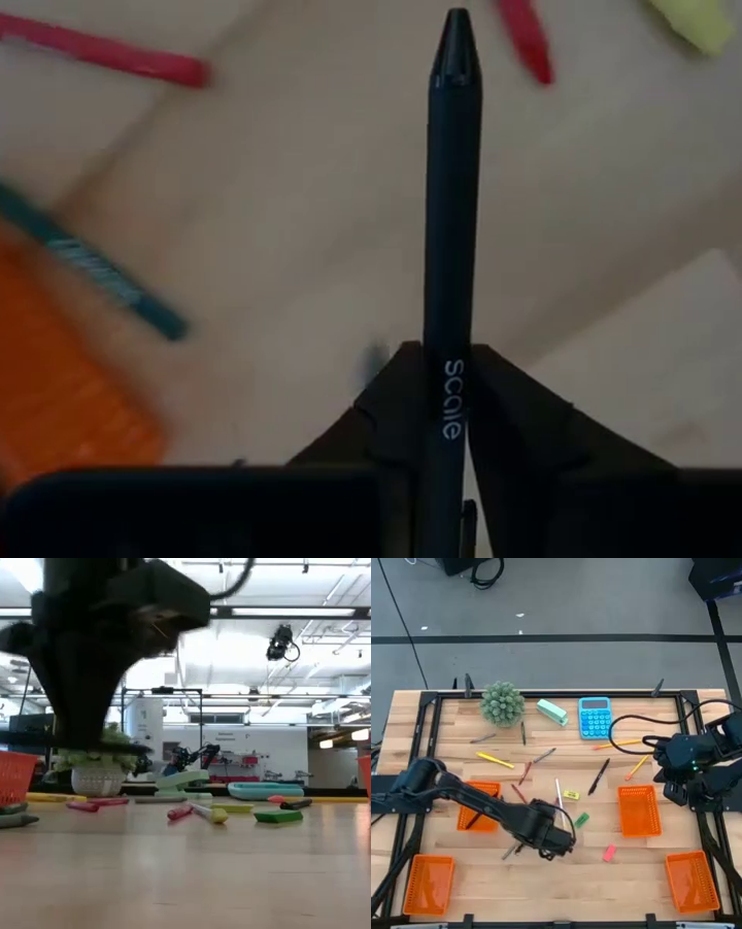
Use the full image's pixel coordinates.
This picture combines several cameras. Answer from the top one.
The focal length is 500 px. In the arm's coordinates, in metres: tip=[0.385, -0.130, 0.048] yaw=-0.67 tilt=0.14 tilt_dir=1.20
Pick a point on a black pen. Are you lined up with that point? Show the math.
Black pen: pixel (450, 202)
Going straight down, the gripper lands at: (443, 305)
Offset right in the picture ≈ -0.001 m
Offset up in the picture ≈ 0.037 m
Picture right, in the arm's axes = (cos(yaw), sin(yaw)) = (cos(-0.67), sin(-0.67)) = (0.784, -0.621)
Picture up, in the arm's axes = (-sin(yaw), cos(yaw)) = (0.621, 0.784)
Move = offset right * picture right + offset up * picture up = -0.001 * (0.784, -0.621) + 0.037 * (0.621, 0.784) = (0.022, 0.030) m
Target = tip + move = (0.385, -0.130) + (0.022, 0.030) = (0.407, -0.100) m
Length of the move = sqrt(0.022^2 + 0.030^2) = 0.037 m
Lined up (within 0.02 m)? 0.037 >= 0.02, so no
